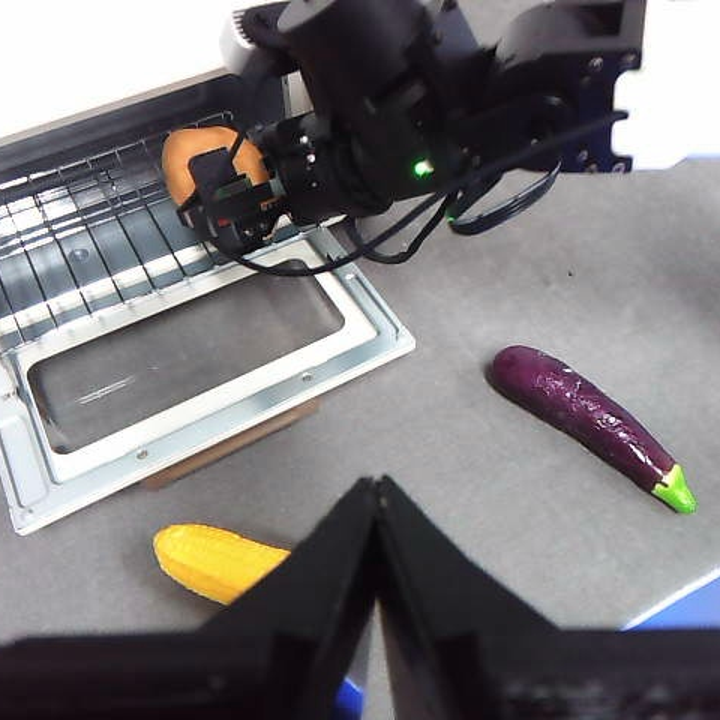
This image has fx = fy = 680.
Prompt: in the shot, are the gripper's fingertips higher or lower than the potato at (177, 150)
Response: Lower.

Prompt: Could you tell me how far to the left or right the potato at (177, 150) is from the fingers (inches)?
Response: 5.3 in to the left.

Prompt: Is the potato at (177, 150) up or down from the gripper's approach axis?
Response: Up.

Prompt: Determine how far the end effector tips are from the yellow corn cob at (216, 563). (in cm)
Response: Roughly 32.6 cm.

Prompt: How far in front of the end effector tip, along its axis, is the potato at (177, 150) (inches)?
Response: Roughly 15.1 in.

